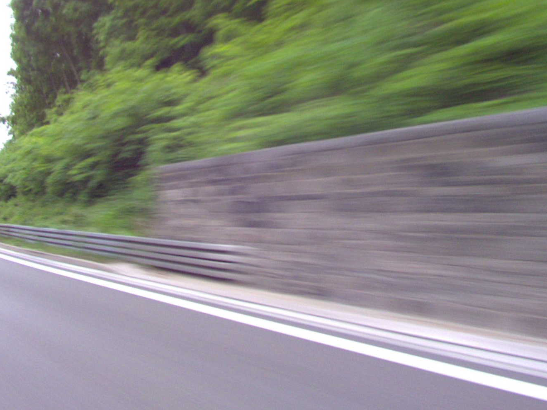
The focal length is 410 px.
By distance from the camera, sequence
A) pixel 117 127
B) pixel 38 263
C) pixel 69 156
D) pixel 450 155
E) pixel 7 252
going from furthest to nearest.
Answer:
pixel 69 156, pixel 7 252, pixel 117 127, pixel 38 263, pixel 450 155

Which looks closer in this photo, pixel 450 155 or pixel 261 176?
pixel 450 155

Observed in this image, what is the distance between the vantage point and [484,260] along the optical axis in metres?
5.15

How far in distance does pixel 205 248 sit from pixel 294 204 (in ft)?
8.11

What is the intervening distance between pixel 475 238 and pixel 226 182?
4.79 metres

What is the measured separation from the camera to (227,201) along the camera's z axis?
8.28 metres

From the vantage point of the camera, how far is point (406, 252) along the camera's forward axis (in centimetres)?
575

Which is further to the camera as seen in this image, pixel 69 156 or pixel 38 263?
pixel 69 156

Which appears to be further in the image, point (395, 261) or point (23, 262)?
point (23, 262)

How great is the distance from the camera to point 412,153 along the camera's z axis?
228 inches

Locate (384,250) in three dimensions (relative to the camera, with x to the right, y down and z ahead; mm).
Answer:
(1581, 638, 5996)

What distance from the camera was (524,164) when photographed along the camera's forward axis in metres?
4.95

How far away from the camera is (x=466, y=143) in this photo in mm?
5366

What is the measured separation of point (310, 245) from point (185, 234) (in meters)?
3.54

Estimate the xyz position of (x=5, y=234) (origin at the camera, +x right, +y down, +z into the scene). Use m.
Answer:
(-13.59, 1.46, 20.43)

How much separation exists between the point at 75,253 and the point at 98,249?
4.53 feet

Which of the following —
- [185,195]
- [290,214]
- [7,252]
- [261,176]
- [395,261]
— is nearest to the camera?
[395,261]

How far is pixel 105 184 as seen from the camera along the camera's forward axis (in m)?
18.5

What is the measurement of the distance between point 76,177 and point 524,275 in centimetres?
1955

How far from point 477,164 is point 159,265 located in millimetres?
7202

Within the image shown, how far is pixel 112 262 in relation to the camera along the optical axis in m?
10.9

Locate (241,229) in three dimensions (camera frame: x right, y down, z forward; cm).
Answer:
(-64, 45, 800)

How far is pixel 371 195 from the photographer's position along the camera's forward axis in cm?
632
